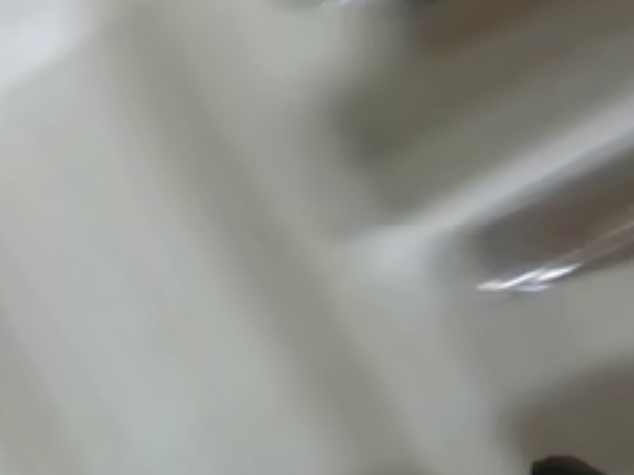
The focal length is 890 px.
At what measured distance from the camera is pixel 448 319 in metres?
0.255

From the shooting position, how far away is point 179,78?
0.247 metres

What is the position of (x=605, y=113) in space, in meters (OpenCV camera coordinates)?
(0.071, -0.032, 0.249)

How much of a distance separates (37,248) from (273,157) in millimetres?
73

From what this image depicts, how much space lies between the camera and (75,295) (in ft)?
0.832

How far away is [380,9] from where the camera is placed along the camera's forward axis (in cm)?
24.5

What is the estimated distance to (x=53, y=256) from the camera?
25.2 cm

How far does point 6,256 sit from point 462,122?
133 millimetres

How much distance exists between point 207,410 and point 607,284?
0.112 meters

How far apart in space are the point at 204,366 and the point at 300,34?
0.317 feet

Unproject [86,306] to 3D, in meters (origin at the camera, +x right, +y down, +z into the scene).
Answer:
(-0.067, 0.020, 0.254)

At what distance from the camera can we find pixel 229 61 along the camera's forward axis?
9.64 inches

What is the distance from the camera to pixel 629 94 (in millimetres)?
248

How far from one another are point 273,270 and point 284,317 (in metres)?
0.013

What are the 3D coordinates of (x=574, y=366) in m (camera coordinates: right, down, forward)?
(0.065, 0.034, 0.258)

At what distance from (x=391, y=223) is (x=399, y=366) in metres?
0.039

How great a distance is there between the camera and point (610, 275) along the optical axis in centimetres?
25.6

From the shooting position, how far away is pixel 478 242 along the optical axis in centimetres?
25.3
